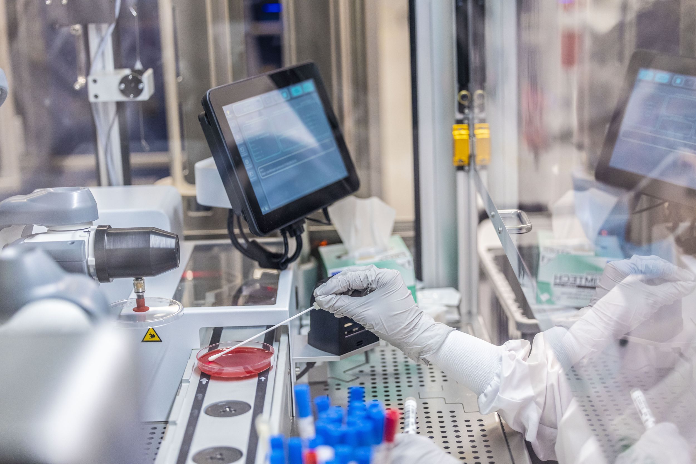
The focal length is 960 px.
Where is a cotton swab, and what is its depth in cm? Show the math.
Location: (261, 333)
Opposite edges: (208, 360), (316, 305)
Span in the image = sqrt((316 - 208)^2 + (360 - 305)^2) = 121 px
Real span ≈ 12.7 cm
Depth = focal length * real span / span in the image = 960 * 12.7 / 121 = 100.8 cm
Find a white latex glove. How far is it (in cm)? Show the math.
Location: (383, 309)
Opposite edges: (330, 278), (440, 343)
Span in the image = sqrt((440 - 330)^2 + (343 - 278)^2) = 128 px
Real span ≈ 14.1 cm
Depth = focal length * real span / span in the image = 960 * 14.1 / 128 = 105.8 cm
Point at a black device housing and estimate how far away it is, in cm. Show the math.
Location: (236, 162)
Opposite edges: (241, 80), (296, 222)
Span in the image = sqrt((296 - 241)^2 + (222 - 80)^2) = 152 px
Real span ≈ 17.9 cm
Depth = focal length * real span / span in the image = 960 * 17.9 / 152 = 113.1 cm
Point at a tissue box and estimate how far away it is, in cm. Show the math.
Location: (379, 260)
Opposite edges: (319, 255), (413, 264)
Span in the image = sqrt((413 - 319)^2 + (264 - 255)^2) = 94 px
Real span ≈ 12.9 cm
Depth = focal length * real span / span in the image = 960 * 12.9 / 94 = 131.7 cm
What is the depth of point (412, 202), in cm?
143.1
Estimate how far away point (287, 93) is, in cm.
120.9
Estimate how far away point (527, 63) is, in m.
1.19
